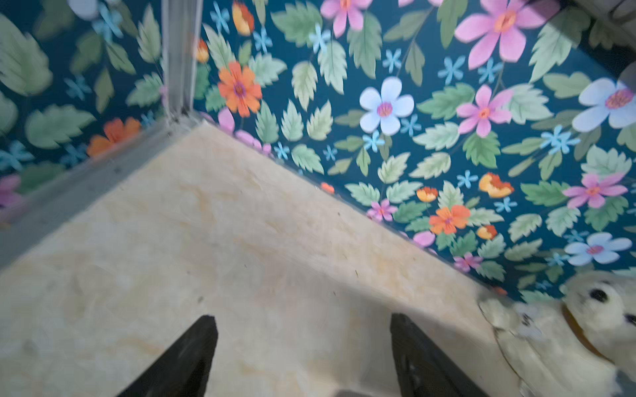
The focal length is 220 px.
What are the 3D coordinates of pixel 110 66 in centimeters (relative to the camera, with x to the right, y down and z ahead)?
(-28.6, -18.3, 32.1)

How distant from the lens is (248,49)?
1.160 feet

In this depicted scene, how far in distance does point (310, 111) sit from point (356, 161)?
12.8cm

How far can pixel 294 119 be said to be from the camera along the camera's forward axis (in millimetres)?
410

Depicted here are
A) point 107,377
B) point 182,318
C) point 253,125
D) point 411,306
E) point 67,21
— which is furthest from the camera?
point 253,125

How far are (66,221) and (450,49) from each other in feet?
1.70

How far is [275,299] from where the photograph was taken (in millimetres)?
291

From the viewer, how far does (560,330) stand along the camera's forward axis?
36.2 centimetres

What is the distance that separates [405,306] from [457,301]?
15.4 cm

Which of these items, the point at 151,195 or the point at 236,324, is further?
the point at 151,195

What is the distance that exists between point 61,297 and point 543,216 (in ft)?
2.36

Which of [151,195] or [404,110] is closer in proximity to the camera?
[151,195]

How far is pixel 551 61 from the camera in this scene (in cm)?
29.3

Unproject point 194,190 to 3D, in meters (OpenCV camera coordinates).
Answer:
(-0.171, -0.014, 0.338)

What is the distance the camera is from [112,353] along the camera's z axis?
200 millimetres

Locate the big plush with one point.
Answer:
[585,326]

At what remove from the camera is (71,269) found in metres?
0.22

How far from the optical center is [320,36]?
32.6 centimetres
